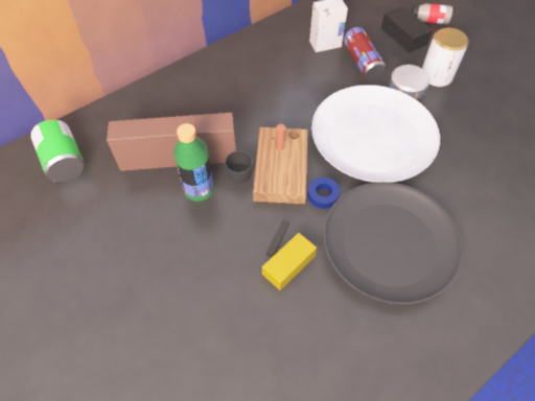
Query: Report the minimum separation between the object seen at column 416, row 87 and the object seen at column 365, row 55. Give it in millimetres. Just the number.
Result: 19
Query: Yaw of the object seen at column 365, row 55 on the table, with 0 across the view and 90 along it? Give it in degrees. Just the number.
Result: 74
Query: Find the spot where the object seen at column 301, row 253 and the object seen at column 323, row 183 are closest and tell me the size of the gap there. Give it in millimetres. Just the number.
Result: 84
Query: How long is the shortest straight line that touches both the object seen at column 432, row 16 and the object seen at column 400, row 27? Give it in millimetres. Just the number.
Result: 21
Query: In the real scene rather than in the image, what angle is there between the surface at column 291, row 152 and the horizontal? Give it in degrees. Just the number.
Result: 0
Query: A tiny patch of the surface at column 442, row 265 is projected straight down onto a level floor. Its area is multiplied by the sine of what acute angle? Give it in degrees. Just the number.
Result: 69
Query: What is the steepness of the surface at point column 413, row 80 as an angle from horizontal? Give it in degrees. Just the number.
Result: 0
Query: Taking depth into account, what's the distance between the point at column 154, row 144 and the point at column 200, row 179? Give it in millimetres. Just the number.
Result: 122
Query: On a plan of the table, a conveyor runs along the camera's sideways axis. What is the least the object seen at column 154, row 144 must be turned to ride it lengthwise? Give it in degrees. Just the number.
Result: 6
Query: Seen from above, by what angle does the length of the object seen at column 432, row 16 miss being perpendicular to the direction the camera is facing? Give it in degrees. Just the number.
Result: 9
